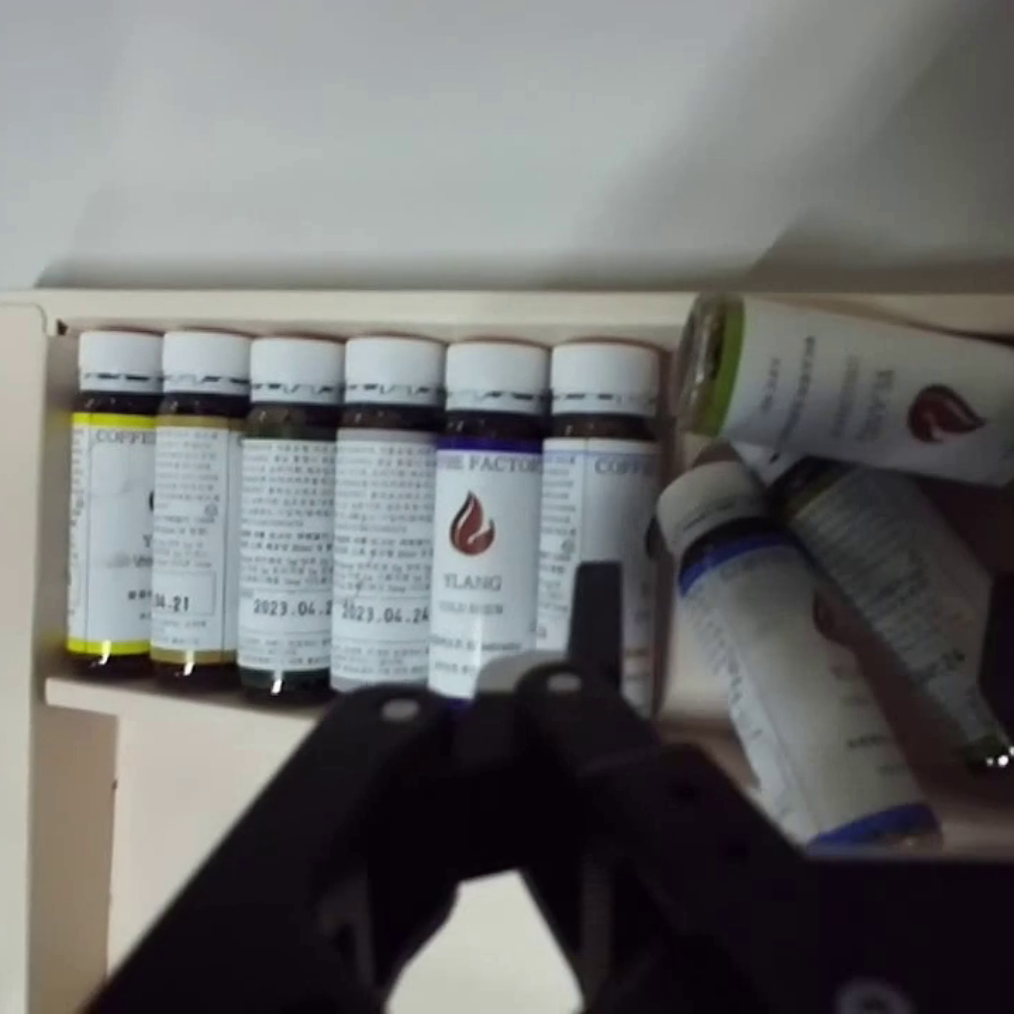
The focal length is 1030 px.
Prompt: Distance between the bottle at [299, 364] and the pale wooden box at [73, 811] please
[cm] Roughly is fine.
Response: Roughly 13 centimeters.

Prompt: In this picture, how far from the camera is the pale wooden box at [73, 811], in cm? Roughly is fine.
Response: Roughly 25 centimeters from the viewpoint.

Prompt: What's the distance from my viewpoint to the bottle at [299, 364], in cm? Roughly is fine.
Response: Around 22 centimeters.

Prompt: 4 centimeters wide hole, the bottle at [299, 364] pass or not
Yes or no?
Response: Yes

